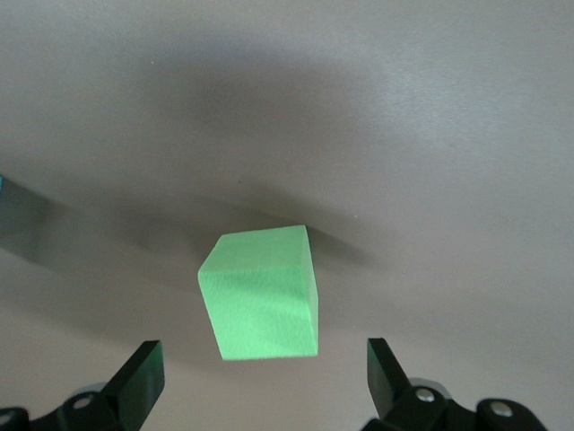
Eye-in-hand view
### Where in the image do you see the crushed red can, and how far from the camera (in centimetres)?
I can't find the crushed red can in this picture.

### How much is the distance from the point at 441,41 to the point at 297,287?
15.8 cm

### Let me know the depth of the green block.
19.2 cm

